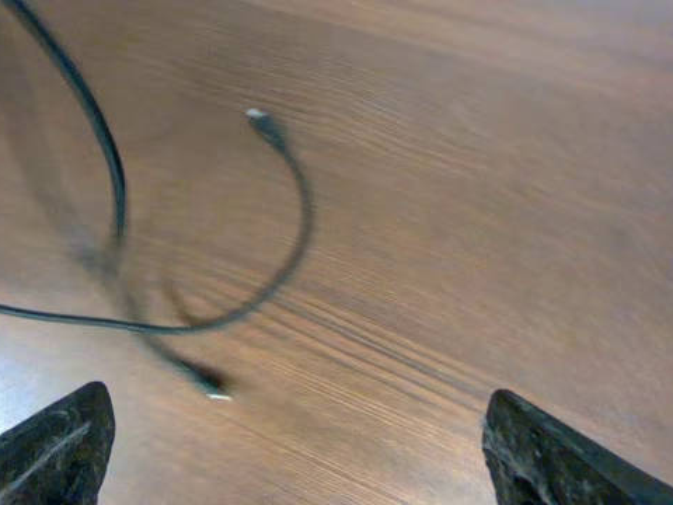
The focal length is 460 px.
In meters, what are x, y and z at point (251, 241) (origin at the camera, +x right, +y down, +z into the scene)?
(-0.069, -0.008, 0.362)

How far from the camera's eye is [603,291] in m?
0.341

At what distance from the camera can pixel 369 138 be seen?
378 millimetres

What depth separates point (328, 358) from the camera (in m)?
0.338

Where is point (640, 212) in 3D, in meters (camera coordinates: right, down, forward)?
(0.225, -0.030, 0.353)

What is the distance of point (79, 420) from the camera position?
3.21 inches

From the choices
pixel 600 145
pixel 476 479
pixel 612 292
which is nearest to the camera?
pixel 476 479

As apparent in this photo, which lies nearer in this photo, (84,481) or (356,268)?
(84,481)

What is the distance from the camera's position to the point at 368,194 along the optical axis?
14.44 inches

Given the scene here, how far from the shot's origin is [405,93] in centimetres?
38.6

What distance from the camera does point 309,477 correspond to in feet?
1.046

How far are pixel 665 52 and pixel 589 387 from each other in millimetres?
276

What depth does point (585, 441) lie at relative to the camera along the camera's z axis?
0.073 metres

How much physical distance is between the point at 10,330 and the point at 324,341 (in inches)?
10.21

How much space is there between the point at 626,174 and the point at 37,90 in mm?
514

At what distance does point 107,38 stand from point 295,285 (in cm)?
30.4

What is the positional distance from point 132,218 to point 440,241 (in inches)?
9.95

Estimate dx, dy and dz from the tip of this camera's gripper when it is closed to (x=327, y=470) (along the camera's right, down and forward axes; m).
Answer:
(0.000, 0.119, 0.225)

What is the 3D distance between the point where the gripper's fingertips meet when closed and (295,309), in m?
0.254

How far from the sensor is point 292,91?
0.392 meters

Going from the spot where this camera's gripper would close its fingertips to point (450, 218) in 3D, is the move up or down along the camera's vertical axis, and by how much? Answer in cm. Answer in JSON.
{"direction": "up", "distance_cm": 6.1}

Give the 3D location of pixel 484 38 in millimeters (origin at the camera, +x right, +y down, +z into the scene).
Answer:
(125, -182, 395)

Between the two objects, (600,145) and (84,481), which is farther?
(600,145)

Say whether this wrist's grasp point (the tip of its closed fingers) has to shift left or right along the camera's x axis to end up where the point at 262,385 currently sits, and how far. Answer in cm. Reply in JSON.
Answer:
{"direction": "left", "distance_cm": 4.8}

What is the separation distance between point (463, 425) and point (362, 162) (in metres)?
0.212

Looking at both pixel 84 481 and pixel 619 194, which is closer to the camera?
pixel 84 481

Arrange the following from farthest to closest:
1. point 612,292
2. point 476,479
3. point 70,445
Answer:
point 612,292 → point 476,479 → point 70,445
